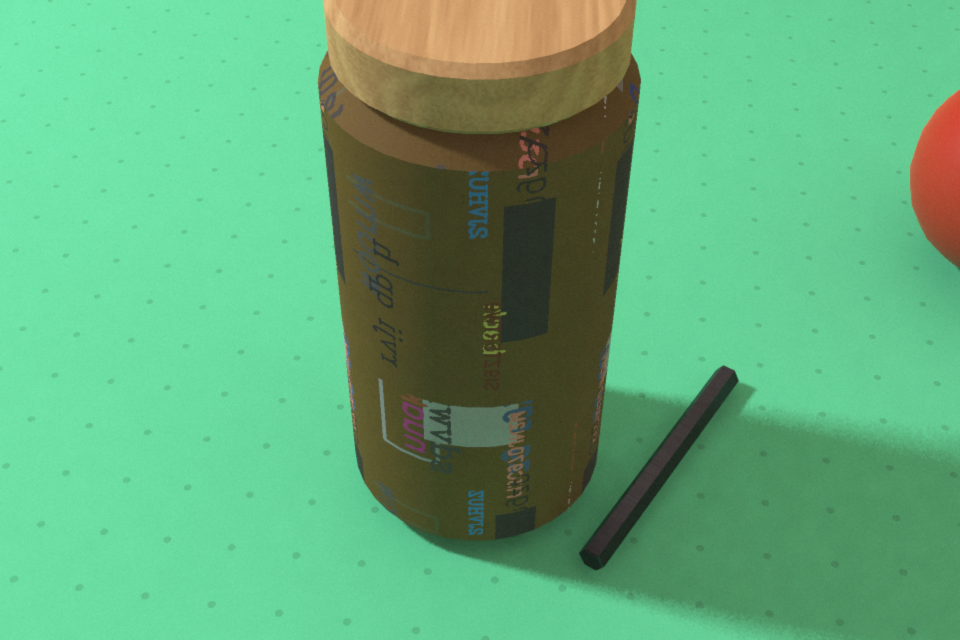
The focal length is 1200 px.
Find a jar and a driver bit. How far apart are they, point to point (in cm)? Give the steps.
Jar: at (478, 246), depth: about 23.3 cm
Driver bit: at (657, 469), depth: about 31.7 cm
Difference in the image plane: about 7.1 cm
Depth difference = 31.7 - 23.3 = 8.4 cm
Distance = sqrt(difference in the image plane^2 + depth difference^2) = sqrt(7.1^2 + 8.4^2) = 11.0 cm
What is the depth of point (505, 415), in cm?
26.9
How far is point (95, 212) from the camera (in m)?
0.401
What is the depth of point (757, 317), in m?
0.367
